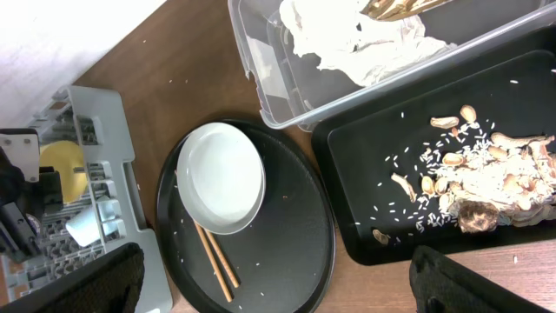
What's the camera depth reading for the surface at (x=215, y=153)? 0.493m
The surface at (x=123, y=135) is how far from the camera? 0.602m
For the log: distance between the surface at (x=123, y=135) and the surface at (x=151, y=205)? 0.163m
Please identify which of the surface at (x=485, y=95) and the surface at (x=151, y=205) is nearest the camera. the surface at (x=485, y=95)
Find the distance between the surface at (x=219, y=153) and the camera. 0.488m
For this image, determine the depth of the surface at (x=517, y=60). 0.294m
